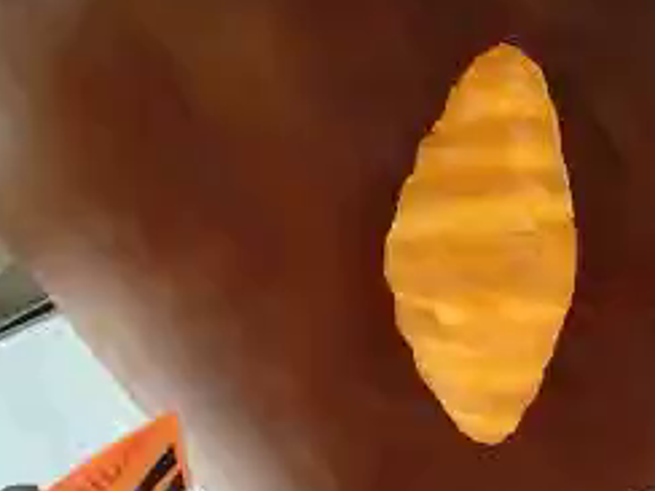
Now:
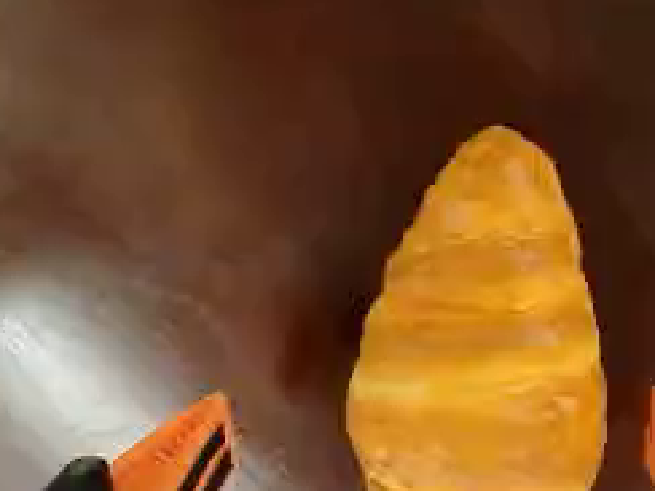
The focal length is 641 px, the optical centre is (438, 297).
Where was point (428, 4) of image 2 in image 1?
out of view
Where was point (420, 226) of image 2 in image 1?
[445, 114]
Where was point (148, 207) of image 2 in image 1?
[244, 108]
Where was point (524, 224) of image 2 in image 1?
[519, 108]
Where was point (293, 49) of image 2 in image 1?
out of view
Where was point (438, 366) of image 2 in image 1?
[455, 206]
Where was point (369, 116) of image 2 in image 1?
[411, 43]
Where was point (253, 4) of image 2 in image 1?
out of view
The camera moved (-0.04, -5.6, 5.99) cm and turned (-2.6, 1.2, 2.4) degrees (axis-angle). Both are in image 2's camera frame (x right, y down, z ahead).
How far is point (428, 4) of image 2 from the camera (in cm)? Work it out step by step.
Same point in image 1: out of view, so can't triangulate
Depth ~ 16.6 cm
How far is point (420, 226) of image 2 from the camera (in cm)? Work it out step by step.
Same point in image 1: (445, 114)
Lens distortion: small
Without the rotation = (445, 114) rotated by (2.6, -1.2, -2.4) degrees = (423, 82)
Parallax in y = 82 - 226 = -144 px
Pixels from centre = 82 - 297 = -215 px
Depth = (focal length * move down - pixels from centre * move ahead) / parallax = (641 * (-5.6) - (-215) * 5.99) / (-144) = (-3589.6 - (-1287.85)) / (-144) = -2301.75 / (-144) = 16.0 cm
